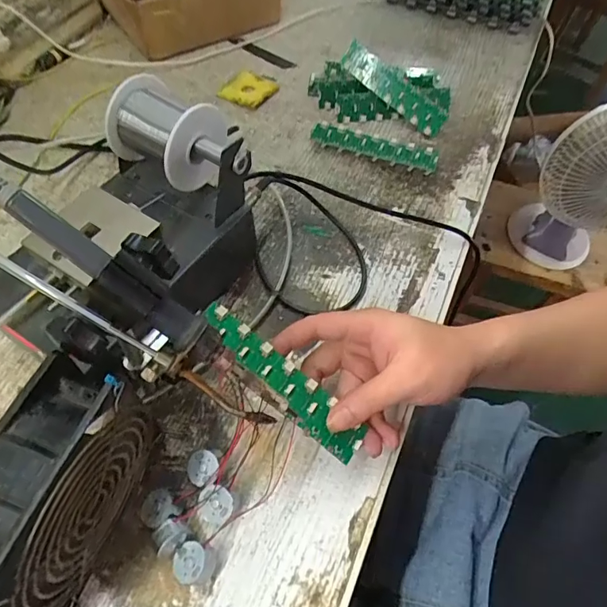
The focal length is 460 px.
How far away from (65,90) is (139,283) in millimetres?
448

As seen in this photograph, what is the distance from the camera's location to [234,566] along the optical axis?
0.977 feet

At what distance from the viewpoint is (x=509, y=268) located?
84.0 cm

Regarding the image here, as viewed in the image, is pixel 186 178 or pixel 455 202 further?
pixel 455 202

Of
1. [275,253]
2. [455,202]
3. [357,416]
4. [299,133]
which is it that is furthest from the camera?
[299,133]

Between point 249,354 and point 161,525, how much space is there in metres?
0.12

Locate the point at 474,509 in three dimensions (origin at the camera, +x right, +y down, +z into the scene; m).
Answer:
(0.150, 0.180, 0.404)

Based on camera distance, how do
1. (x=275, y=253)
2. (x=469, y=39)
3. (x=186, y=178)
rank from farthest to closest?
1. (x=469, y=39)
2. (x=275, y=253)
3. (x=186, y=178)

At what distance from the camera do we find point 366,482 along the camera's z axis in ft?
1.08

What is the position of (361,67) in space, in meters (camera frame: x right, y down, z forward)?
(0.065, -0.262, 0.512)

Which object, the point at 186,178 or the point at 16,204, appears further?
the point at 186,178

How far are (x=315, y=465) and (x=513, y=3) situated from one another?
24.46 inches

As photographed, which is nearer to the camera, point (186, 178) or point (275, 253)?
point (186, 178)

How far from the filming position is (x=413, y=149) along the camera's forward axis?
483mm

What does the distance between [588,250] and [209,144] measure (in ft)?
2.56

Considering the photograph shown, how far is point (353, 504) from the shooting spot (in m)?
0.32

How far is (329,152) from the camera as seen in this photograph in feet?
1.65

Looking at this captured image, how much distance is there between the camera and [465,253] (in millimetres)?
438

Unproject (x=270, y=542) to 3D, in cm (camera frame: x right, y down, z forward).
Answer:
(-2.2, 15.9, 30.6)

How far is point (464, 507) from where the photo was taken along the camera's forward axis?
0.40m

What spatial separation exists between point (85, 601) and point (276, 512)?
127 mm

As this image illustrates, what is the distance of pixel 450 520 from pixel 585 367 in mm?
173

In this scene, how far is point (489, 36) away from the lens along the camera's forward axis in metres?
0.62
